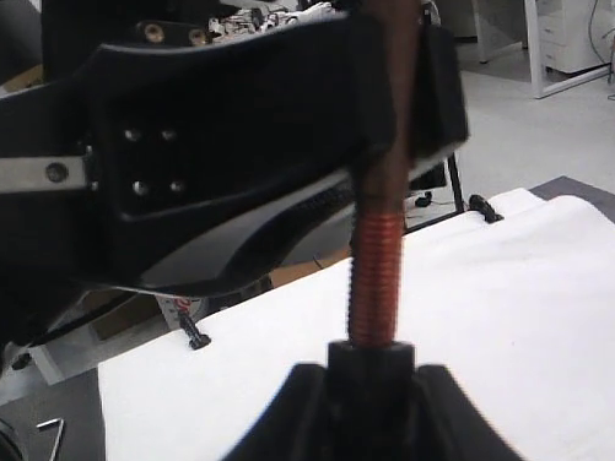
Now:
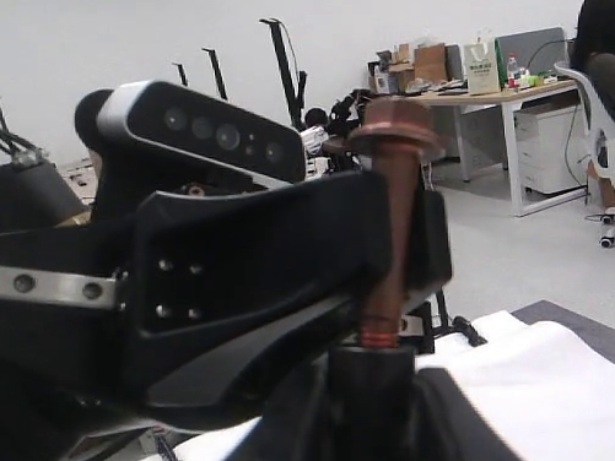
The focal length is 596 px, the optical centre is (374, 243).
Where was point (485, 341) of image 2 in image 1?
[501, 218]
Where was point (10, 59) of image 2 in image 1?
out of view
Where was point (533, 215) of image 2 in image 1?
[553, 96]
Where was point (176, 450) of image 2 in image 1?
[198, 325]
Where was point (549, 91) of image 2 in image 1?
out of view
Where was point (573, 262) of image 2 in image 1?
[593, 145]
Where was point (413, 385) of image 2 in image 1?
on the gripper
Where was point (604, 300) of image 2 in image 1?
out of view
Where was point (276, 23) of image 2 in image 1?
out of view
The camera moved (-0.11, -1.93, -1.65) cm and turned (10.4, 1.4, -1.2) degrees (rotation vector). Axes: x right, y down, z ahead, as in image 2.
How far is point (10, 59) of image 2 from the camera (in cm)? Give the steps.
Same point in image 1: out of view, so can't triangulate
Depth ≈ 374.5 cm
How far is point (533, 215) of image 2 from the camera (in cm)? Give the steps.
Same point in image 1: (553, 96)
Lens distortion: small
With the camera's turn undone = (553, 96) rotated by (-10.4, -1.4, 1.2) degrees = (534, 211)
Shift in y = 211 - 215 = -4 px, too small to triangulate
Depth ≈ 394.7 cm
